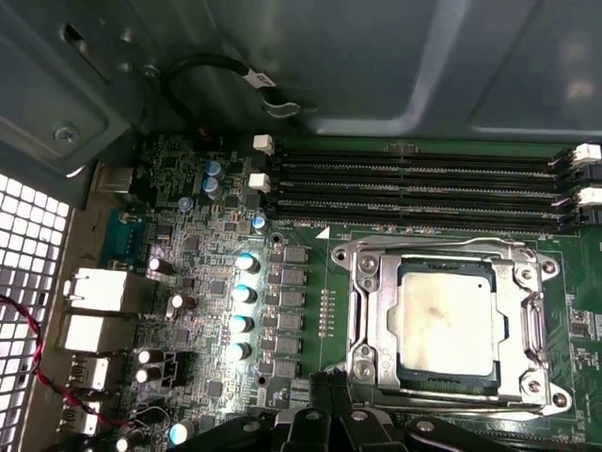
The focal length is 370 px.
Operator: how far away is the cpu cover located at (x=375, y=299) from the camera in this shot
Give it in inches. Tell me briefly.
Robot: The camera is separated from the cpu cover located at (x=375, y=299) by 7 inches.
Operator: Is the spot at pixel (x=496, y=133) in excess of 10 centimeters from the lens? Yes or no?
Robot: yes
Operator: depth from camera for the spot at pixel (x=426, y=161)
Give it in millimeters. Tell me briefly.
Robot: In camera coordinates, the spot at pixel (x=426, y=161) has a depth of 184 millimeters.
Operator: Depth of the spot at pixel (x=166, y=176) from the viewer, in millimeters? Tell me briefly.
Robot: The estimated depth of the spot at pixel (x=166, y=176) from the camera is 199 millimeters.
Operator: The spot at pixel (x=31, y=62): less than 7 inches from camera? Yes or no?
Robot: yes
